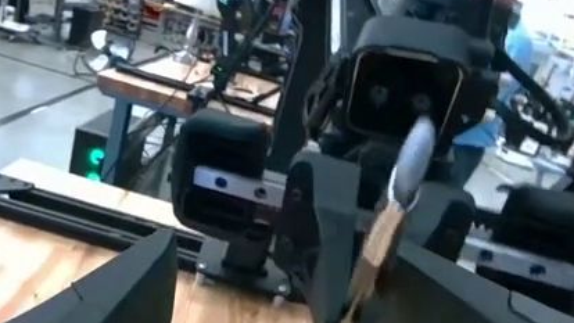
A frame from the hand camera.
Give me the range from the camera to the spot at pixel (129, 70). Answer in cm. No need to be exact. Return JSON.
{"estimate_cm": 170}
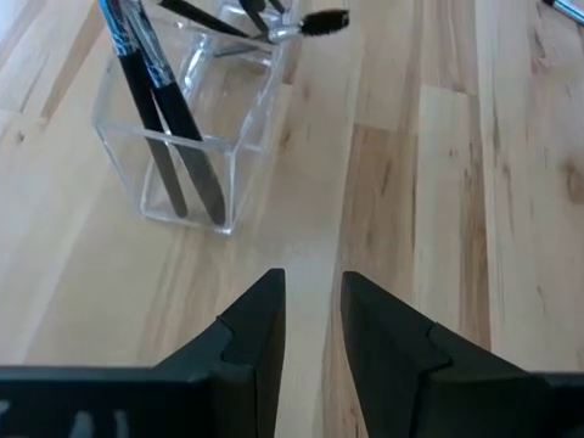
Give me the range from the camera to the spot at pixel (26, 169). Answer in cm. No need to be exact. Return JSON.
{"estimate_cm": 21}
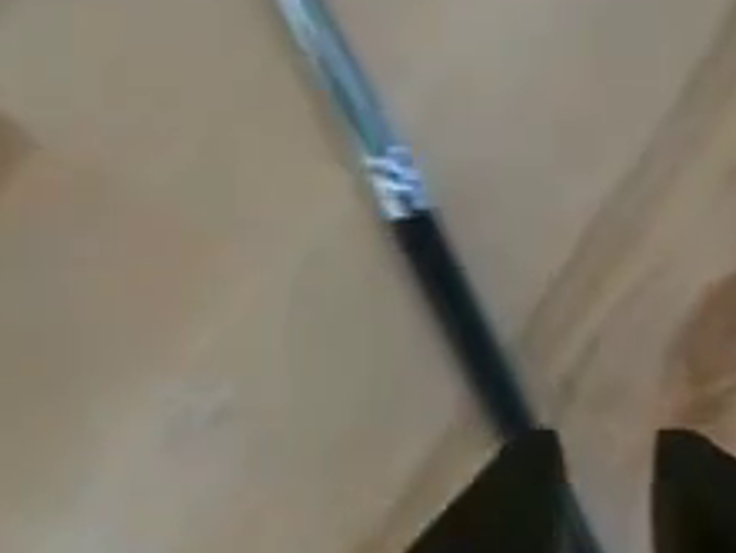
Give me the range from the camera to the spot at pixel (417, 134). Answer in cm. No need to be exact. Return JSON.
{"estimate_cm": 15}
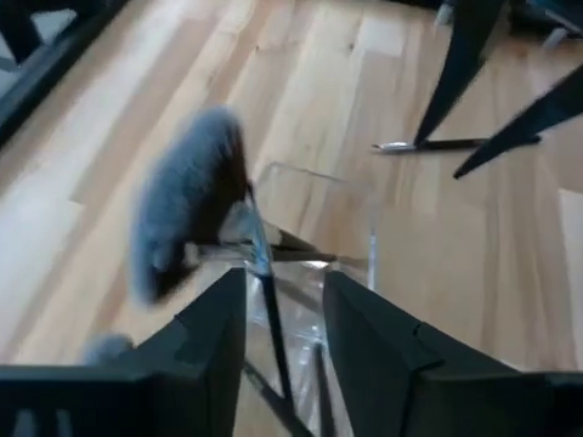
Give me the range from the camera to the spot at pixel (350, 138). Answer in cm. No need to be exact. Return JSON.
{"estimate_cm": 32}
